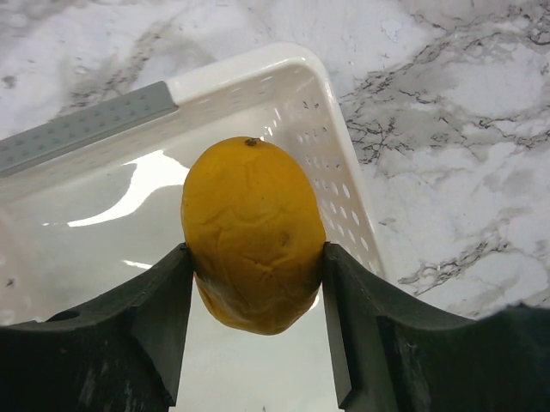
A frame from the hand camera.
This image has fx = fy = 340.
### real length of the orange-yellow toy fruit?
about 0.083 m

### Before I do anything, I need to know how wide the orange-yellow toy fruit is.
about 0.054 m

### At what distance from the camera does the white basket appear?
about 0.138 m

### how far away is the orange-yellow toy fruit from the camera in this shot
about 0.120 m

